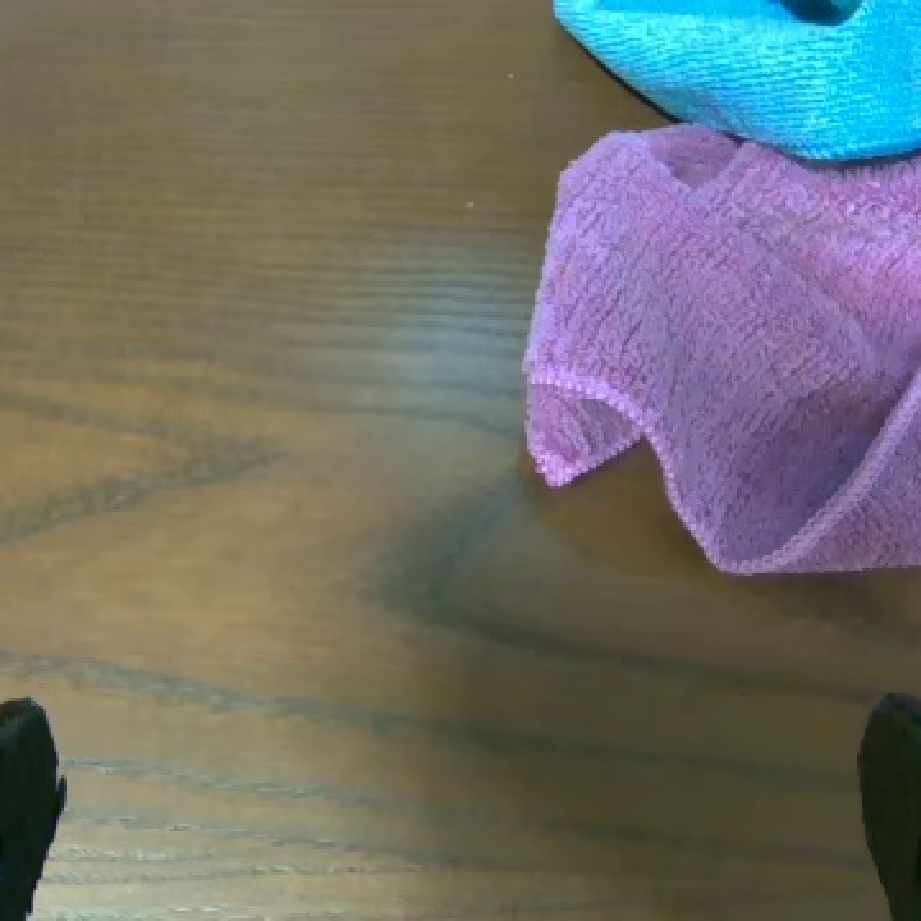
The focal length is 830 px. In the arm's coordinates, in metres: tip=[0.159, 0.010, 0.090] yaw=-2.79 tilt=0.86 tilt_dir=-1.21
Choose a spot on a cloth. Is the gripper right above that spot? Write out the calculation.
Cloth: pixel (830, 323)
Where the gripper would land: (446, 798)
Gap right in the picture ≈ 0.100 m
Gap up in the picture ≈ 0.115 m
Picture right, in the arm's axes = (cos(yaw), sin(yaw)) = (cos(-2.79), sin(-2.79)) = (-0.939, -0.344)
Picture up, in the arm's axes = (-sin(yaw), cos(yaw)) = (0.344, -0.939)
Move = gap right · picture right + gap up · picture up = 0.100 · (-0.939, -0.344) + 0.115 · (0.344, -0.939) = (-0.054, -0.142) m
New position = tip + move = (0.159, 0.010) + (-0.054, -0.142) = (0.105, -0.132) m
Distance to move = √((-0.054)² + (-0.142)²) = 0.152 m
Lined up (within 0.02 m)? 0.152 ≥ 0.02, so no
